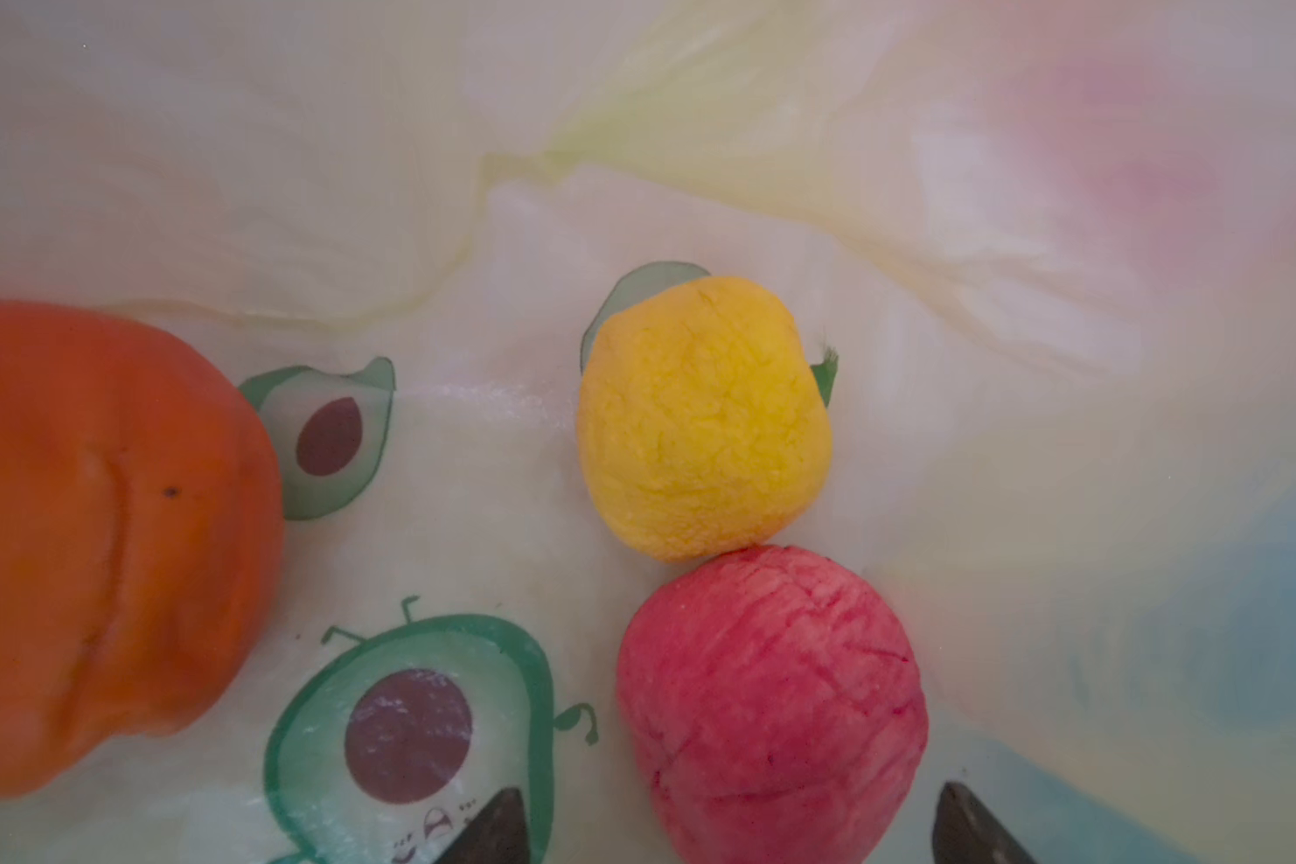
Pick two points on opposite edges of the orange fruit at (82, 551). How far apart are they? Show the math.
Physical size ≈ 7.0 cm
Opposite edges: (82, 310), (82, 756)
Apparent size = 756 - 310 = 446 px
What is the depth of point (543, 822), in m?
0.140
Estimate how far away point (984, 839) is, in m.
0.080
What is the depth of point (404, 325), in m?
0.165
